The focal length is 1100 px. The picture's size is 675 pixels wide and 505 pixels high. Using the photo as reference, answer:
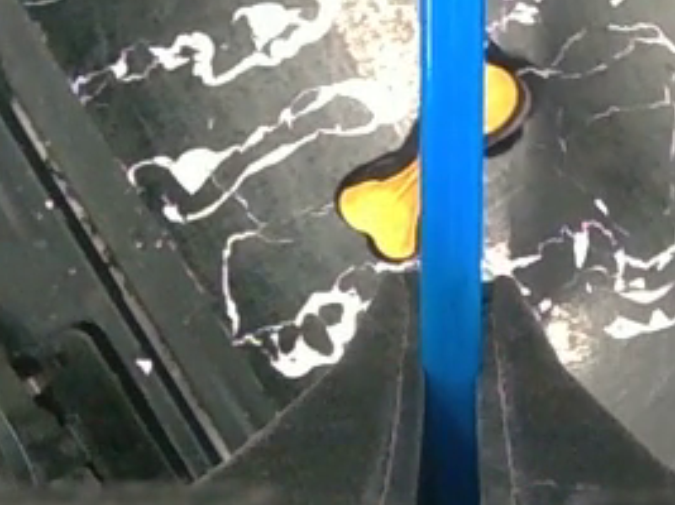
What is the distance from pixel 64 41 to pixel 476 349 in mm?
337

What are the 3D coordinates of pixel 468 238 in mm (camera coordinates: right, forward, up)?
(12, 100, 1)

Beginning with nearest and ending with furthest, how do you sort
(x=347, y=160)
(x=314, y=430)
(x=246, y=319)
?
(x=314, y=430)
(x=347, y=160)
(x=246, y=319)

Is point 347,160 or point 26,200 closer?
point 347,160

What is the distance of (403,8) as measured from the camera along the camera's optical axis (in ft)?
1.23

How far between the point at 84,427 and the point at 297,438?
37.9cm

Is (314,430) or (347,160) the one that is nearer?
(314,430)

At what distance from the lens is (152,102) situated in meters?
0.41

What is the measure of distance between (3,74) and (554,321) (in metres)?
0.23

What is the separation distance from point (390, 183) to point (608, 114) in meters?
0.08

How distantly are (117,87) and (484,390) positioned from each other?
0.33 meters

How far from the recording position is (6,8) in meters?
0.42

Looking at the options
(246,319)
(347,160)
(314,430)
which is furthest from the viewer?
(246,319)

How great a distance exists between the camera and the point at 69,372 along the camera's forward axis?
1.478ft

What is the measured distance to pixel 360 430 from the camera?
3.63 inches

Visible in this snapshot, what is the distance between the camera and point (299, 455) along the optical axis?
8.7cm

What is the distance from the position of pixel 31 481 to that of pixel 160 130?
0.15 meters

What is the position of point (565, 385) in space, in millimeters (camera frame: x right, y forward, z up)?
(21, 101, -12)

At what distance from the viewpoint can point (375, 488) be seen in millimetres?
81

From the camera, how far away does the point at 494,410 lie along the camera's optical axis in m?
0.10

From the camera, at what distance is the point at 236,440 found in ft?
1.46

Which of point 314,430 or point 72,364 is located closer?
point 314,430

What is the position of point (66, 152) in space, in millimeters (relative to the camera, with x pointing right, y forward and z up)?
(-101, 430, 39)
